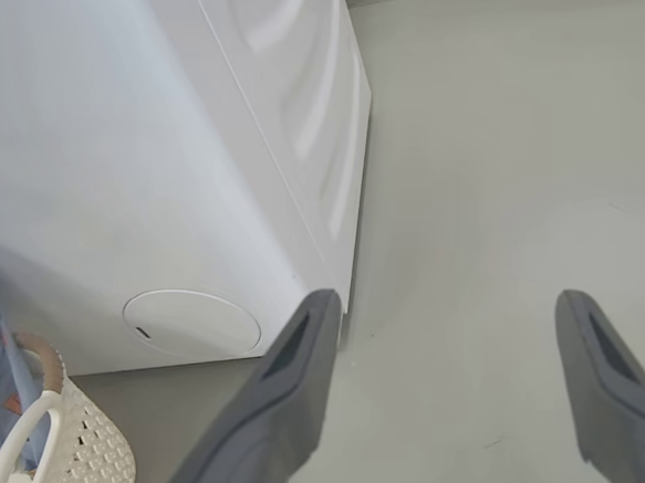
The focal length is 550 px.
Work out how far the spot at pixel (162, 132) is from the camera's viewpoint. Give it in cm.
The spot at pixel (162, 132) sits about 32.3 centimeters away.
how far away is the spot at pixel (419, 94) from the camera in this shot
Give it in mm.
It's roughly 734 millimeters from the lens.
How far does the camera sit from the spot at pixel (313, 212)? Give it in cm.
Somewhere near 46.1 centimeters.
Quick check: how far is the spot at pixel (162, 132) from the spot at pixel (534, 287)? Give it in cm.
Straight line: 33.6 centimeters.
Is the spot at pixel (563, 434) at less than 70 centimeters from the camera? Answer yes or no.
yes
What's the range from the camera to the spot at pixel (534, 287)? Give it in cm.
Looks like 47.5 centimeters.
